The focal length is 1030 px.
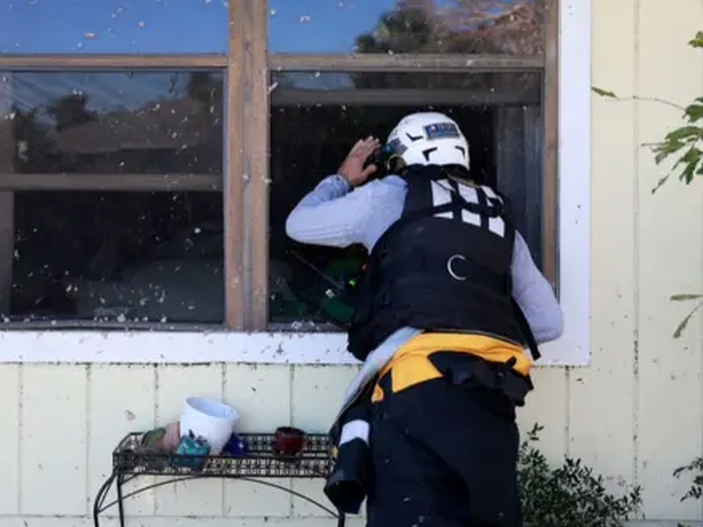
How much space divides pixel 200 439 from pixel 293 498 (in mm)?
489

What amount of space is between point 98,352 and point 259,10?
4.43ft

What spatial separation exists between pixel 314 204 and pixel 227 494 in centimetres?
112

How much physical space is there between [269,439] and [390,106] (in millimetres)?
1268

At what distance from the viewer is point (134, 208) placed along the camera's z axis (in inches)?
147

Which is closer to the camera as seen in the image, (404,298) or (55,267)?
(404,298)

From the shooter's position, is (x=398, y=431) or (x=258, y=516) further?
(x=258, y=516)

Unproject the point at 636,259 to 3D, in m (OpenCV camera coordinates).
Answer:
(1.02, -0.01, 3.69)

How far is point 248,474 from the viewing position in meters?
3.40

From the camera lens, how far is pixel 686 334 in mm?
3700

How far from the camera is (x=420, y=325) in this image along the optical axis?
2979 mm

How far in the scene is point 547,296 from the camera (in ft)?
10.8

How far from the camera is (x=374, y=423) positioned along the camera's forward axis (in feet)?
9.77

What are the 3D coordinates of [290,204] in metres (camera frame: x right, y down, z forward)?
(-0.22, -0.21, 3.75)

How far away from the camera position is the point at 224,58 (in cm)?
370

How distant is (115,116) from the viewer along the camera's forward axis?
3.74 m

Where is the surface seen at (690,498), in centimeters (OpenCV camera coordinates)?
(121, 84, 369)

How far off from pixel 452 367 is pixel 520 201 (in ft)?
3.53

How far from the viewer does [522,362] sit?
3068mm

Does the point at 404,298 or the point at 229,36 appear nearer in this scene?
the point at 404,298

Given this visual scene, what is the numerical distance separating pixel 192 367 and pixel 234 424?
0.27 m
